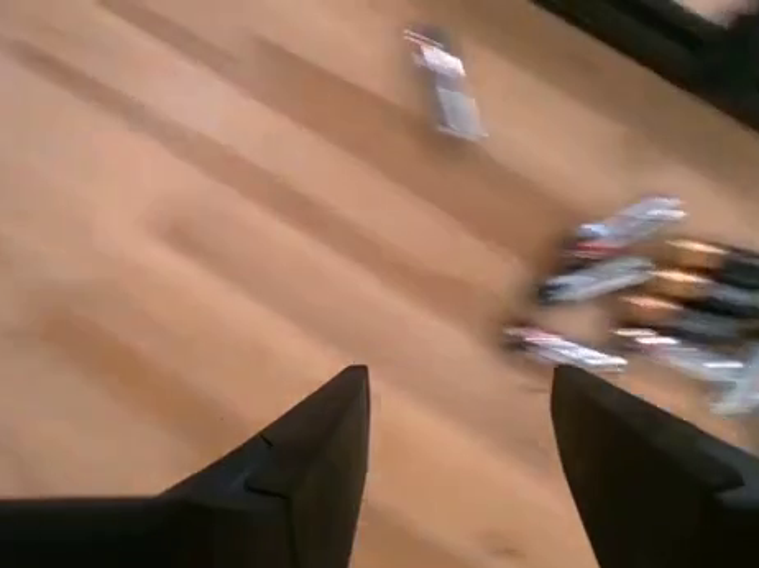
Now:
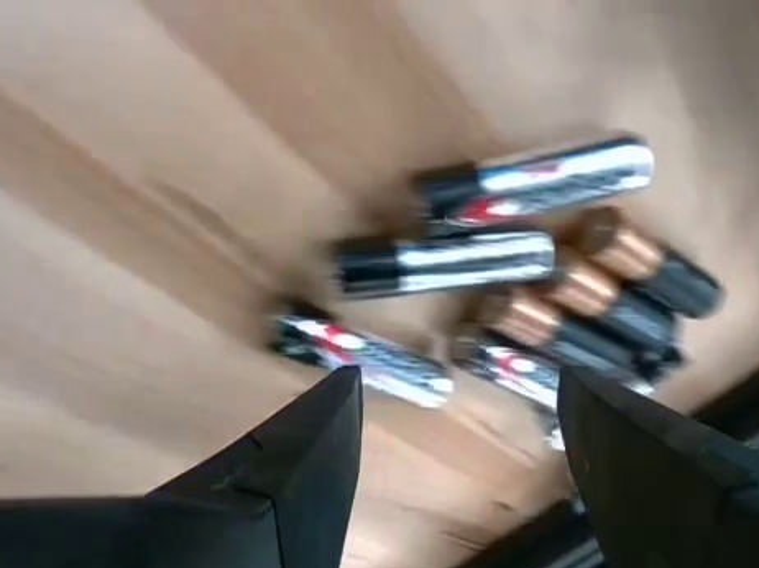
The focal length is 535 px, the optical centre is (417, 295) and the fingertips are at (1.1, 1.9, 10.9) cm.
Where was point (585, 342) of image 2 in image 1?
[702, 320]
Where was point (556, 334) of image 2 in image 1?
[679, 317]
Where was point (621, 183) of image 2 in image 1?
[667, 215]
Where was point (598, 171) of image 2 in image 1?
[653, 215]
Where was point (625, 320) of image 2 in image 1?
[723, 300]
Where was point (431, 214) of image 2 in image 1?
[567, 253]
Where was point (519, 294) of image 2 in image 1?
[644, 294]
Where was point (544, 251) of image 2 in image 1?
[647, 265]
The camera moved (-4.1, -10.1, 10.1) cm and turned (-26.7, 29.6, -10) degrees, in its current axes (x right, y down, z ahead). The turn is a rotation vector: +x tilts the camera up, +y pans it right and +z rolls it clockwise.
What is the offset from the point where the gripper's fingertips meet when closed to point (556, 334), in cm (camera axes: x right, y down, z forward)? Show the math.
Match in image 1: (679, 317)
Lens distortion: small
With the camera's turn undone = (679, 317) rotated by (26.7, -29.6, 10) degrees = (404, 82)
Shift in y = 82 - 334 = -252 px
Pixels from centre = 82 - 295 = -213 px
Depth = (focal length * move down - pixels from centre * move ahead) / shift = (535 * (-10.1) - (-213) * 10.1) / (-252) = (-5403.5 - (-2151.3)) / (-252) = -3252.2 / (-252) = 12.9 cm
Right of the camera = (x - centre x) * depth / focal length = (556 - 417) * 12.9 / 535 = 3.4 cm
Down from the camera = (y - centre y) * depth / focal length = (334 - 295) * 12.9 / 535 = 0.9 cm
From the fingertips = (right, down, depth) - fingertips = (3.4, 0.9, 12.9) - (1.1, 1.9, 10.9) = (2.3, -1.0, 2.0) cm
Between the fingers? no
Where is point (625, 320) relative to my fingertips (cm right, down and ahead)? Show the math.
Match in image 1: (723, 300)
Lens distortion: small
With the camera's turn undone = (723, 300) rotated by (26.7, -29.6, 10) degrees = (444, 76)
Shift in y = 76 - 320 = -244 px
Pixels from centre = 76 - 295 = -219 px
Depth = (focal length * move down - pixels from centre * move ahead) / shift = (535 * (-10.1) - (-219) * 10.1) / (-244) = (-5403.5 - (-2211.9)) / (-244) = -3191.6 / (-244) = 13.1 cm
Right of the camera = (x - centre x) * depth / focal length = (625 - 417) * 13.1 / 535 = 5.1 cm
Down from the camera = (y - centre y) * depth / focal length = (320 - 295) * 13.1 / 535 = 0.6 cm
From the fingertips = (right, down, depth) - fingertips = (5.1, 0.6, 13.1) - (1.1, 1.9, 10.9) = (4.0, -1.3, 2.2) cm
Between the fingers? no
